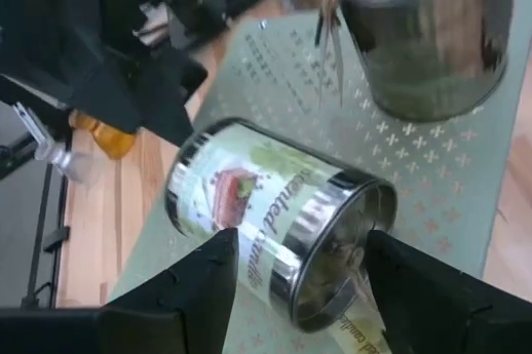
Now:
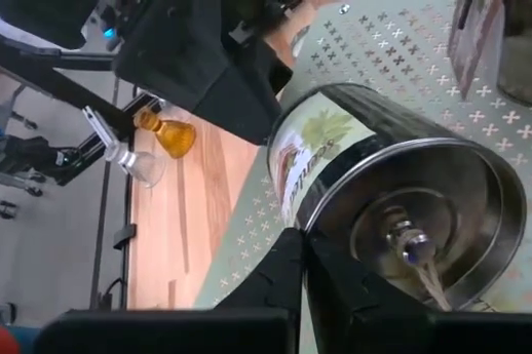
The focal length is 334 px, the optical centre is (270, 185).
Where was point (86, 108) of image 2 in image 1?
[17, 104]
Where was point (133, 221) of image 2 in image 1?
[66, 223]
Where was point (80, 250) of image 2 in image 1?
[14, 258]
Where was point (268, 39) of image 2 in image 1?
[210, 45]
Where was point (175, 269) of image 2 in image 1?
[107, 271]
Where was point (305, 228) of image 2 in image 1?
moved
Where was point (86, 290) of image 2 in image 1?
[20, 302]
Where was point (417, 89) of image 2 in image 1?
[314, 100]
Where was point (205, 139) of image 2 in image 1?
[145, 141]
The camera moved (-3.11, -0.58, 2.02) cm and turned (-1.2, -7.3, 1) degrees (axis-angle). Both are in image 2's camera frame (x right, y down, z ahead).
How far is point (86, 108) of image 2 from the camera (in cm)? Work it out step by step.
In image 1: (17, 104)
Lens distortion: small
Without the rotation = (17, 104) rotated by (1.2, 7.3, -1) degrees = (76, 107)
Parallax in x = 76 - 86 = -10 px
Pixels from centre = 76 - 270 = -194 px
Depth = (focal length * move right - pixels from centre * move ahead) / parallax = (334 * (-3.11) - (-194) * 2.02) / (-10) = (-1038.74 - (-391.88)) / (-10) = -646.86 / (-10) = 64.7 cm
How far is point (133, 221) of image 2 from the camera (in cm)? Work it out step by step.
In image 1: (66, 223)
Lens distortion: small
Without the rotation = (66, 223) rotated by (1.2, 7.3, -1) degrees = (121, 217)
Parallax in x = 121 - 133 = -12 px
Pixels from centre = 121 - 270 = -149 px
Depth = (focal length * move right - pixels from centre * move ahead) / parallax = (334 * (-3.11) - (-149) * 2.02) / (-12) = (-1038.74 - (-300.98)) / (-12) = -737.76 / (-12) = 61.5 cm
